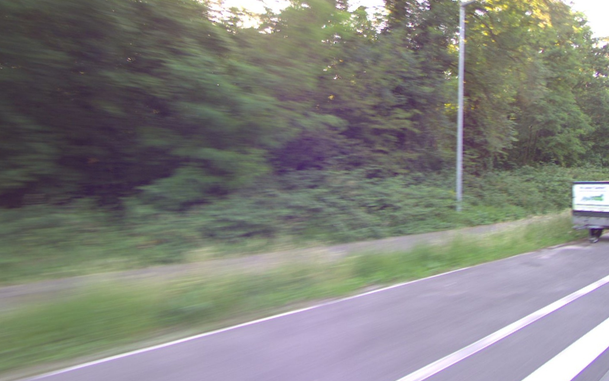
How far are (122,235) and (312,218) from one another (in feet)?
16.3

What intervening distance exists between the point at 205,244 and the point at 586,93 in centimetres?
4383

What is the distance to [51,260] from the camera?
736cm

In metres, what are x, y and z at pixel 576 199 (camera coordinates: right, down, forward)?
(7.55, 0.23, 12.33)

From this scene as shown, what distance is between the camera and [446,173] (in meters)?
22.3

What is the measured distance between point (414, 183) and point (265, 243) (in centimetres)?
957

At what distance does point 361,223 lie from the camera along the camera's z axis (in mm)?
12708

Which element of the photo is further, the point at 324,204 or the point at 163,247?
the point at 324,204

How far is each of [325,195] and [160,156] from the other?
4641 millimetres

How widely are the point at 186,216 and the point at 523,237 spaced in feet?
27.2

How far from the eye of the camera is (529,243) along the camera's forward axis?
10.4m

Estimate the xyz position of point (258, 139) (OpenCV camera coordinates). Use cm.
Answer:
(-121, -126, 1095)

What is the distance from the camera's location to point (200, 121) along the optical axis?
10346 millimetres

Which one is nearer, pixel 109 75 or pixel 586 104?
pixel 109 75

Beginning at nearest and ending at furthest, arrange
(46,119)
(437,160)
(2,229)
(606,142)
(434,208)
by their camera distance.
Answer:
(2,229) < (46,119) < (434,208) < (437,160) < (606,142)

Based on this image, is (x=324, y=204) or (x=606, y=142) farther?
(x=606, y=142)

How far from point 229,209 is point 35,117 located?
524cm

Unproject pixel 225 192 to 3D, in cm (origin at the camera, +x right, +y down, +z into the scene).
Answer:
(-209, 6, 1126)

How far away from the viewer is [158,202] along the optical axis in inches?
431

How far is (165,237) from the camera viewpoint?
915 cm

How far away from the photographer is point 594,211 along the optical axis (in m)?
12.0

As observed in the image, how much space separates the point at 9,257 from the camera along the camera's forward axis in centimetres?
731

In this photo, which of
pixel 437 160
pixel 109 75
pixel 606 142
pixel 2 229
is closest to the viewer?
pixel 2 229
